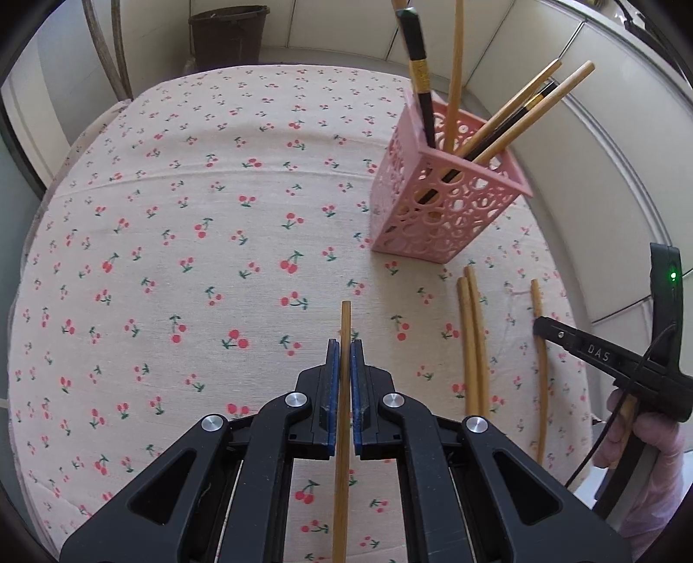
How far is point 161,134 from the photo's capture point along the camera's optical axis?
0.678ft

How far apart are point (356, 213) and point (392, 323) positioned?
94 mm

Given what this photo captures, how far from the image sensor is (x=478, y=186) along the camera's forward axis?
134mm

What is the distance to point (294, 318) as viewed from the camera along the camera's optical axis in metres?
0.170

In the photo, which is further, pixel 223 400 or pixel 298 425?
pixel 223 400

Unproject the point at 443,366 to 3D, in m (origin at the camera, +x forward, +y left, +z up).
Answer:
(0.179, -0.071, -0.061)

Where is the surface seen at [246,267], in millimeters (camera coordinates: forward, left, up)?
(176, 69, 10)

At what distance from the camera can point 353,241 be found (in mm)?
205

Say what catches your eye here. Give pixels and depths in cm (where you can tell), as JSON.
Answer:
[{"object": "pink lattice holder", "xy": [438, 203], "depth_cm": 14.7}, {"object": "thin bamboo chopstick", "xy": [344, 320]}, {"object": "dark bin", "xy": [229, 34]}, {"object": "cherry-print cloth", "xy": [195, 216], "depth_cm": 18.2}]

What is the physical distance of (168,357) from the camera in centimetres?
13.9

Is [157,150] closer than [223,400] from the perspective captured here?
No

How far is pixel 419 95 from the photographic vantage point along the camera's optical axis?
0.304ft

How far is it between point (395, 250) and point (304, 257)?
0.223 ft

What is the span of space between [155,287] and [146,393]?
0.074 metres

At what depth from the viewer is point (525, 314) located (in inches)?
8.58

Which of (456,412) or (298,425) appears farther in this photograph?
(456,412)

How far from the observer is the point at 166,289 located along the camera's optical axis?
15.6 cm

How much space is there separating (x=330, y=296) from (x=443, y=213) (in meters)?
0.093
